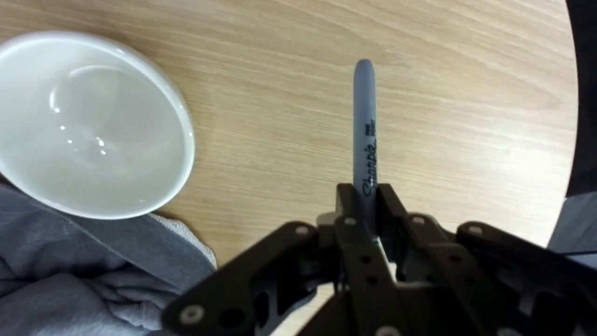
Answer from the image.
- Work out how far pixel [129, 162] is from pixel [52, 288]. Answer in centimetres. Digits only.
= 13.5
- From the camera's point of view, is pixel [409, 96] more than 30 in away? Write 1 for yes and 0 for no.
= 0
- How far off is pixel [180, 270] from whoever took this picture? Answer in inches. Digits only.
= 12.4
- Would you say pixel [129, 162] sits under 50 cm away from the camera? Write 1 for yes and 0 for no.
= 1
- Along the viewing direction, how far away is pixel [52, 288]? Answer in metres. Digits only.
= 0.298
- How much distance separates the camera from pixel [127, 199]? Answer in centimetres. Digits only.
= 25.5
